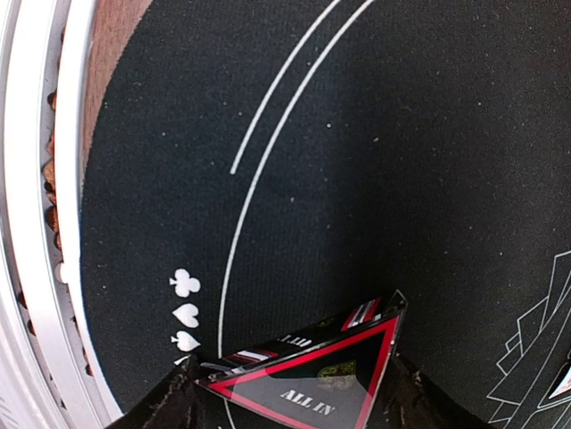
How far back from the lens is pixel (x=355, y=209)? 0.080 m
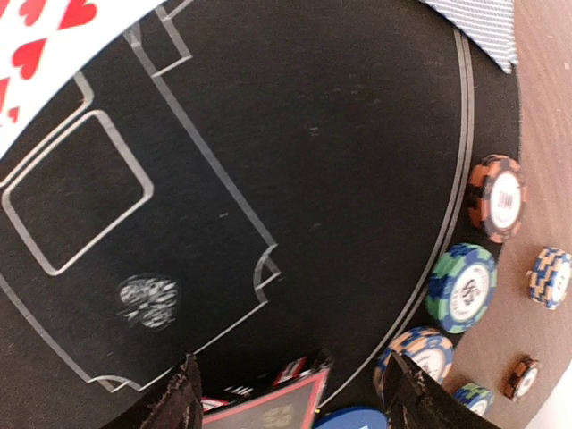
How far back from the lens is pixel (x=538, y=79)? 0.139 m
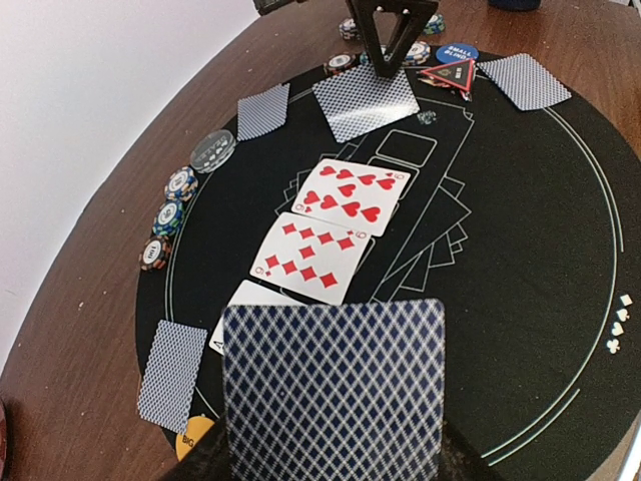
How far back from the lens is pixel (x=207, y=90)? 0.477 m
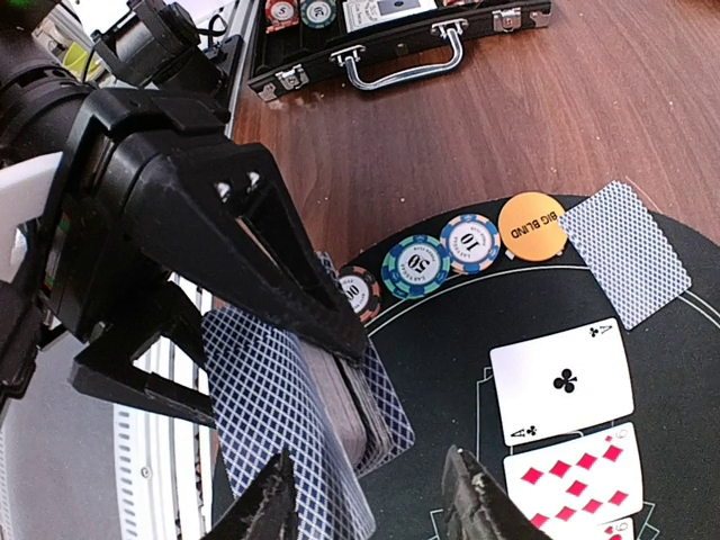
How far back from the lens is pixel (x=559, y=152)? 0.249 m
